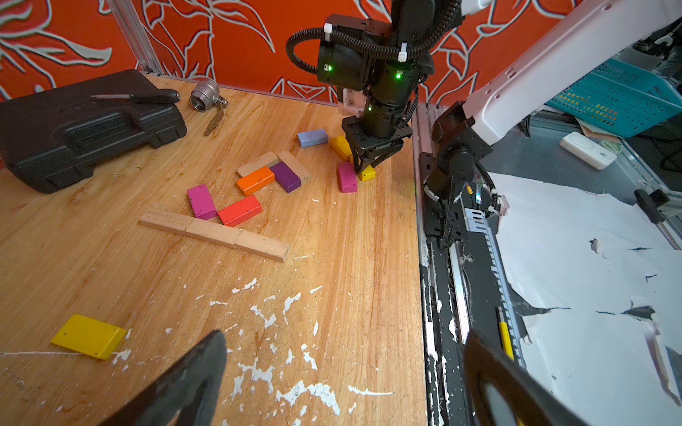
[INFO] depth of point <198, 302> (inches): 12.1
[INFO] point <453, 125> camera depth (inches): 14.0
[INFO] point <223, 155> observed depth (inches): 18.6
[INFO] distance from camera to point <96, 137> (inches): 15.9
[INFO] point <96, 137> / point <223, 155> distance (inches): 7.6
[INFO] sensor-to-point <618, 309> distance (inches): 14.0
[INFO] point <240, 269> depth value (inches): 13.4
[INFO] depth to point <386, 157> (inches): 17.0
